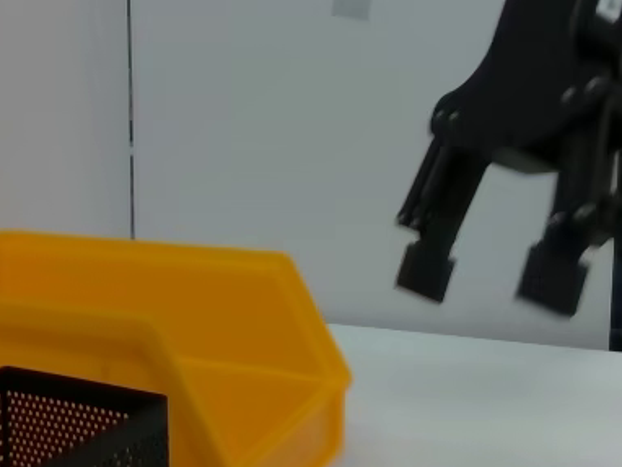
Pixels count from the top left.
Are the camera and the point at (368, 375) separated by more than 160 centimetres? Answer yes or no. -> no
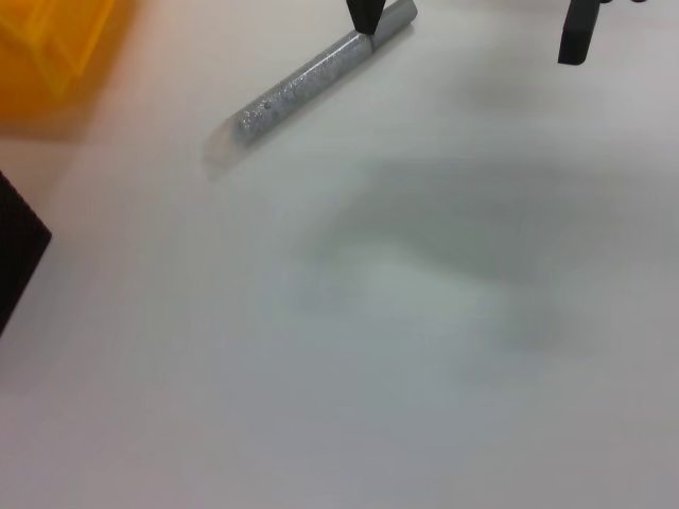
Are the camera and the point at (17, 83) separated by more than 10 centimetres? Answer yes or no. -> yes
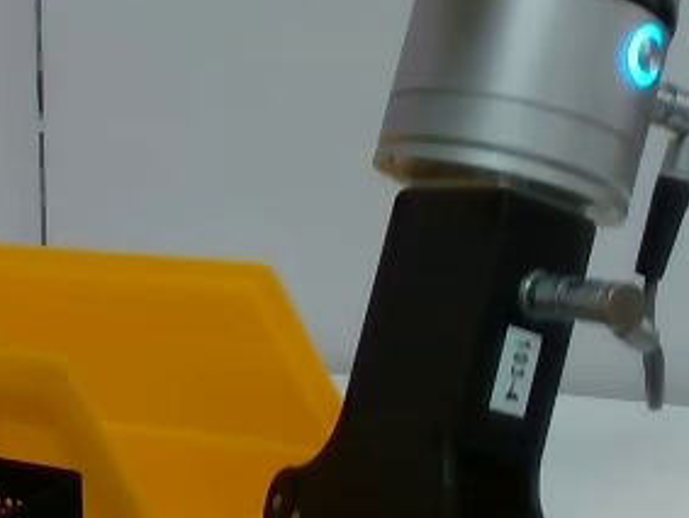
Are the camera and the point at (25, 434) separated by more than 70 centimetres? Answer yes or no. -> no
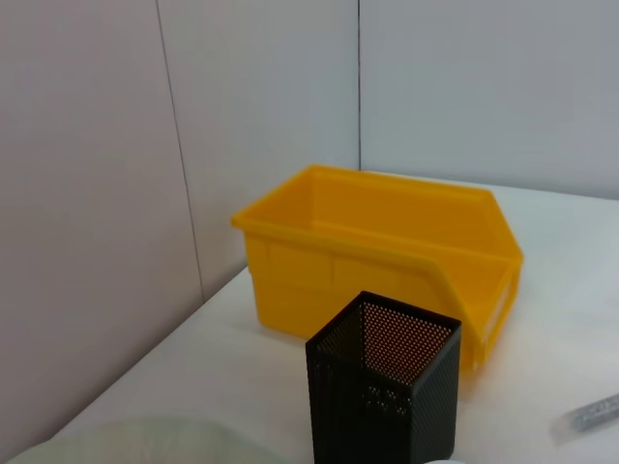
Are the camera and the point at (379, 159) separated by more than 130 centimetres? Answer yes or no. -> no
